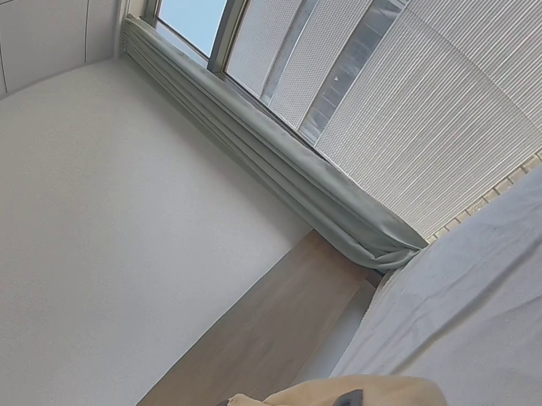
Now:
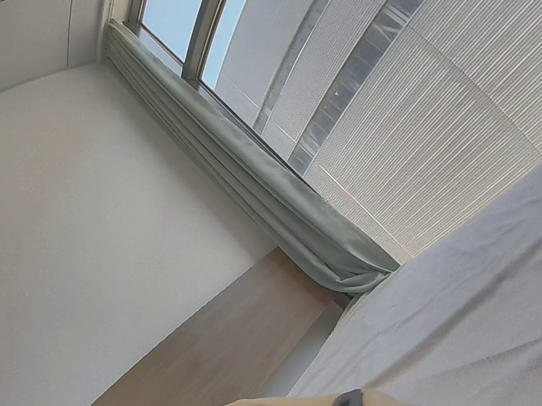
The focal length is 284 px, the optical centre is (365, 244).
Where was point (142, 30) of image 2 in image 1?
[159, 24]
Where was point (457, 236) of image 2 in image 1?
[485, 214]
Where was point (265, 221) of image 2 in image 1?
[301, 206]
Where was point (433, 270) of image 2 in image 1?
[468, 243]
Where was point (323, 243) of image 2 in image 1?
[357, 225]
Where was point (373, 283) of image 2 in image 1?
[405, 260]
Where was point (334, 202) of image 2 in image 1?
[365, 186]
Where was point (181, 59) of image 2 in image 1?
[203, 52]
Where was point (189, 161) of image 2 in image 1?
[219, 151]
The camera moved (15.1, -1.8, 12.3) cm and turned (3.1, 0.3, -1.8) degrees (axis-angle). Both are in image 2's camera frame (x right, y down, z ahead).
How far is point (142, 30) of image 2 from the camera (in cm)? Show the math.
In image 1: (159, 24)
Lens distortion: too large to triangulate
Estimated depth ≈ 141.5 cm
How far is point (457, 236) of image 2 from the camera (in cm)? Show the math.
In image 1: (485, 214)
Lens distortion: too large to triangulate
Estimated depth ≈ 92.8 cm
